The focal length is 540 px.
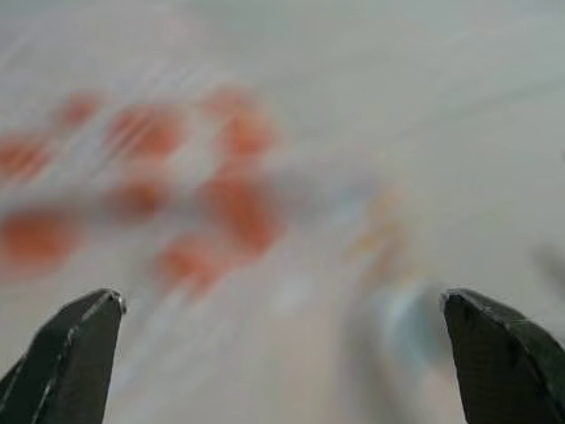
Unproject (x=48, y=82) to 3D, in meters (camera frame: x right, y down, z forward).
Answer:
(-0.226, -0.125, 0.514)

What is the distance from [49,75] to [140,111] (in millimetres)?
126

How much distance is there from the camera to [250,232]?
359 millimetres

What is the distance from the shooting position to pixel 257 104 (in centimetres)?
50.5

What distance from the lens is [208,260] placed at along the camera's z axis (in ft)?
1.10

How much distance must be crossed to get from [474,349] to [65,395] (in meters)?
0.07

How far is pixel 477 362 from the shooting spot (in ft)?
0.32

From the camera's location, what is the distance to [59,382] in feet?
0.24

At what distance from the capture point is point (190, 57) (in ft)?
1.90

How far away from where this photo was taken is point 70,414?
0.248ft

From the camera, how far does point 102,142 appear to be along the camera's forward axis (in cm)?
42.8

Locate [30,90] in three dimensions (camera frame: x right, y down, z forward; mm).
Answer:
(-236, -114, 499)

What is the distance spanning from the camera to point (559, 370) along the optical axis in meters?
0.08

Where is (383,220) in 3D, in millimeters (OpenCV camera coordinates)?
(70, 6, 380)

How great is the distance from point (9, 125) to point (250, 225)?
9.27 inches

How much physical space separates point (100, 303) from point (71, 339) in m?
0.02

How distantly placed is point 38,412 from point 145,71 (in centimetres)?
51.8
